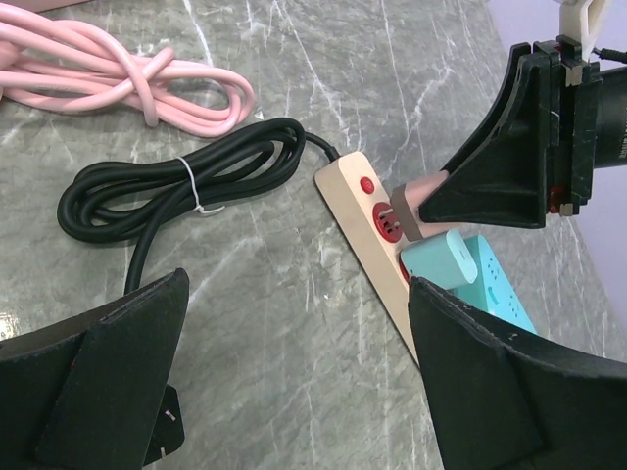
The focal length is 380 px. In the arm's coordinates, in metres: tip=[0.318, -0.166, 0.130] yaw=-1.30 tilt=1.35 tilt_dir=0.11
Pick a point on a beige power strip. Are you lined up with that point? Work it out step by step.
Beige power strip: pixel (356, 196)
Going straight down, the gripper lands at: (195, 328)
Gap right in the image ≈ 0.104 m
Gap up in the image ≈ 0.112 m
Image right, in the arm's axes = (cos(yaw), sin(yaw)) = (cos(-1.30), sin(-1.30)) = (0.267, -0.964)
Image up, in the arm's axes = (-sin(yaw), cos(yaw)) = (0.964, 0.267)
Move = gap right × image right + gap up × image up = 0.104 × (0.267, -0.964) + 0.112 × (0.964, 0.267) = (0.136, -0.070) m
Goal = tip + move = (0.318, -0.166) + (0.136, -0.070) = (0.454, -0.236) m
Length of the move = √(0.136² + (-0.070)²) = 0.153 m
Lined up (within 0.02 m)? 0.153 ≥ 0.02, so no
